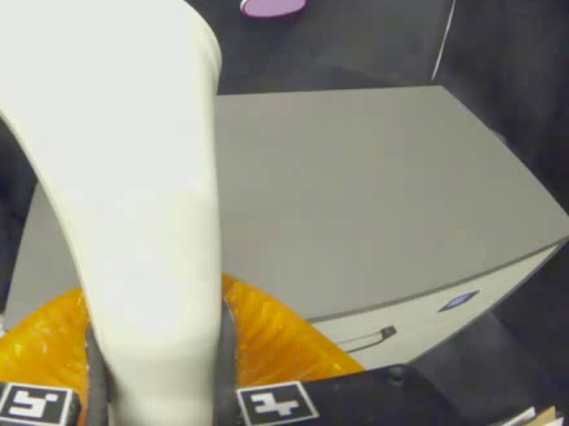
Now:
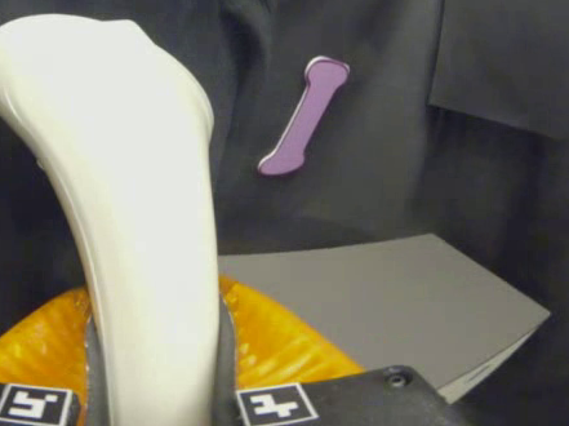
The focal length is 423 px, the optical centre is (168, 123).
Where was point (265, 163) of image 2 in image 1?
[248, 3]
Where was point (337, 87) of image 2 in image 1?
out of view
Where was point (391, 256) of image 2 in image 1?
[367, 103]
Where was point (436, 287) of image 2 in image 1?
[415, 145]
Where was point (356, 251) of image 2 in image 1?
[321, 95]
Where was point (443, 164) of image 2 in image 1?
[475, 9]
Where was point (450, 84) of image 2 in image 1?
out of view
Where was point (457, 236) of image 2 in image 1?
[498, 96]
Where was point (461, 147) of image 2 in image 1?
out of view
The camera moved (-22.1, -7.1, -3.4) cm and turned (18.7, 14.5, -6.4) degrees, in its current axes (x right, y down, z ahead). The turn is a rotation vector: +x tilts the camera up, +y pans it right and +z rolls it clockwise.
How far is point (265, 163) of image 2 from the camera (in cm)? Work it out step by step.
Match in image 1: (248, 3)
Lens distortion: too large to triangulate
Estimated depth ≈ 82.9 cm
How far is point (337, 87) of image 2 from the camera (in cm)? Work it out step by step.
Match in image 1: out of view, so can't triangulate
Estimated depth ≈ 82.3 cm
